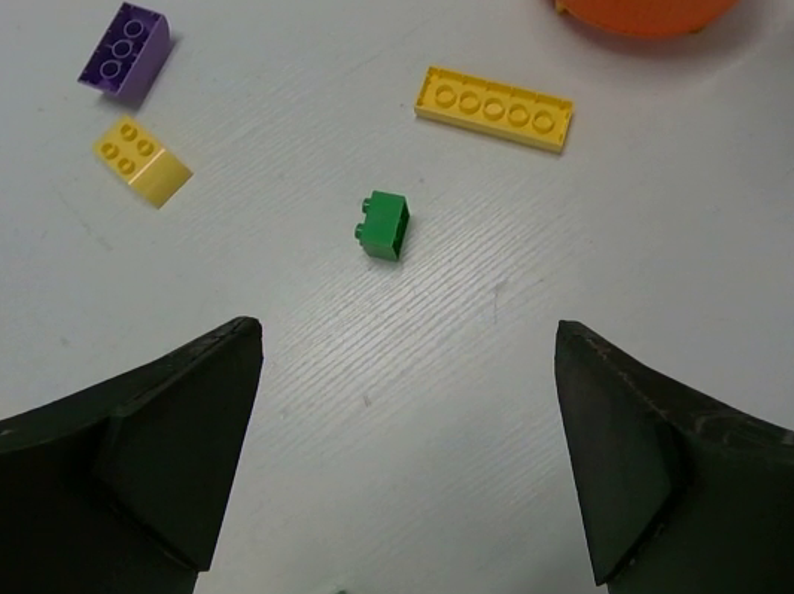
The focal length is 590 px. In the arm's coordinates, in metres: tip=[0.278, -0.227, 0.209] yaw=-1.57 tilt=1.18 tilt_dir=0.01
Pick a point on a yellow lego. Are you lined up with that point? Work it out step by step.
Yellow lego: pixel (532, 118)
Going straight down, the gripper lands at: (430, 392)
Offset right in the image ≈ 0.064 m
Offset up in the image ≈ 0.165 m
Image right, in the arm's axes = (cos(yaw), sin(yaw)) = (cos(-1.57), sin(-1.57)) = (0.001, -1.000)
Image up, in the arm's axes = (-sin(yaw), cos(yaw)) = (1.000, 0.001)
Move = offset right × image right + offset up × image up = 0.064 × (0.001, -1.000) + 0.165 × (1.000, 0.001) = (0.165, -0.064) m
Goal = tip + move = (0.278, -0.227) + (0.165, -0.064) = (0.443, -0.291) m
Distance to move = √(0.165² + (-0.064)²) = 0.177 m
Lined up (within 0.02 m)? 0.177 ≥ 0.02, so no
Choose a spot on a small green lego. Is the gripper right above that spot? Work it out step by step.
Small green lego: pixel (380, 235)
Going straight down, the gripper lands at: (430, 392)
Offset right in the image ≈ -0.027 m
Offset up in the image ≈ 0.083 m
Image right, in the arm's axes = (cos(yaw), sin(yaw)) = (cos(-1.57), sin(-1.57)) = (0.001, -1.000)
Image up, in the arm's axes = (-sin(yaw), cos(yaw)) = (1.000, 0.001)
Move = offset right × image right + offset up × image up = -0.027 × (0.001, -1.000) + 0.083 × (1.000, 0.001) = (0.083, 0.027) m
Goal = tip + move = (0.278, -0.227) + (0.083, 0.027) = (0.361, -0.200) m
Distance to move = √(0.083² + 0.027²) = 0.087 m
Lined up (within 0.02 m)? 0.087 ≥ 0.02, so no
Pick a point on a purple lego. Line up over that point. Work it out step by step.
Purple lego: pixel (125, 64)
Going straight down, the gripper lands at: (430, 392)
Offset right in the image ≈ -0.201 m
Offset up in the image ≈ 0.210 m
Image right, in the arm's axes = (cos(yaw), sin(yaw)) = (cos(-1.57), sin(-1.57)) = (0.001, -1.000)
Image up, in the arm's axes = (-sin(yaw), cos(yaw)) = (1.000, 0.001)
Move = offset right × image right + offset up × image up = -0.201 × (0.001, -1.000) + 0.210 × (1.000, 0.001) = (0.210, 0.201) m
Goal = tip + move = (0.278, -0.227) + (0.210, 0.201) = (0.488, -0.026) m
Distance to move = √(0.210² + 0.201²) = 0.291 m
Already lined up (within 0.02 m)? 0.291 ≥ 0.02, so no
